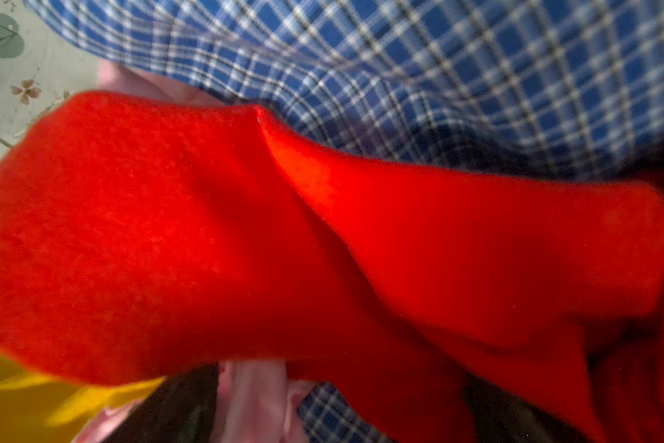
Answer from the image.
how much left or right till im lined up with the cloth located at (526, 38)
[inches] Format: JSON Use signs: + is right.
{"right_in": 1.2}
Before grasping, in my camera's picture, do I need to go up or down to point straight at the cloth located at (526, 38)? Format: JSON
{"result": "up"}
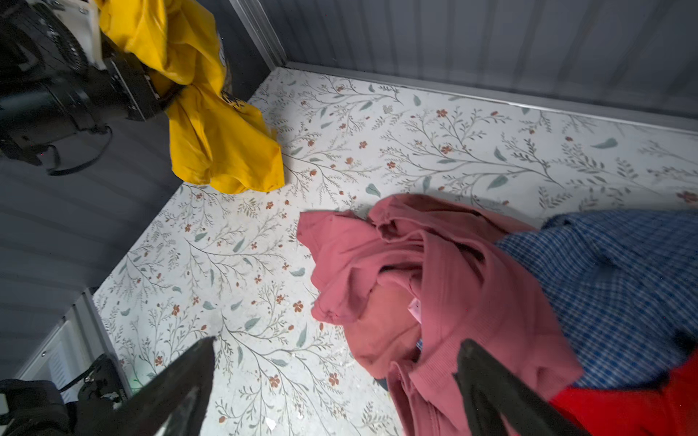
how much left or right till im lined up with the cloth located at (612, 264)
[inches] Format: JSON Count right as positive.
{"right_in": 9.6}
